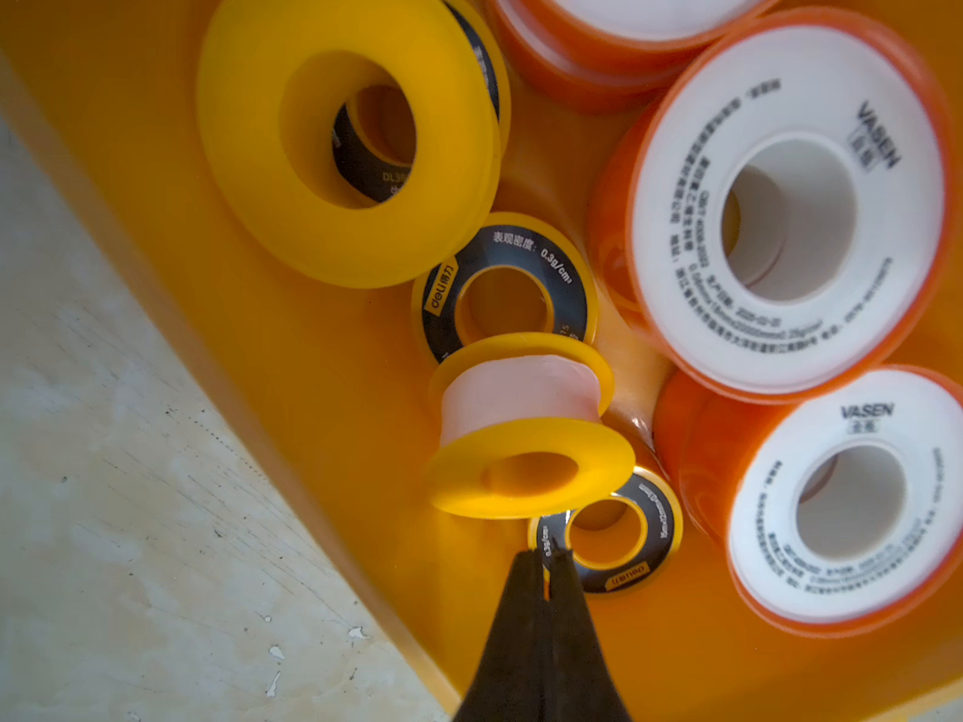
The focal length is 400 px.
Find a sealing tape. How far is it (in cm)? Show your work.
Location: (293, 56)
Endpoints: (203, 144), (499, 144)
Size in the image = 499 − 203 = 296 px
Real size ≈ 5.6 cm
Depth = focal length × real size / size in the image = 400 × 5.6 / 296 = 7.6 cm
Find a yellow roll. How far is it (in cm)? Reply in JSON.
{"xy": [522, 425], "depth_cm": 8.8}
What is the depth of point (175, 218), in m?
0.069
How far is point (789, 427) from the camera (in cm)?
9.3
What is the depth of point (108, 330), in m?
0.131
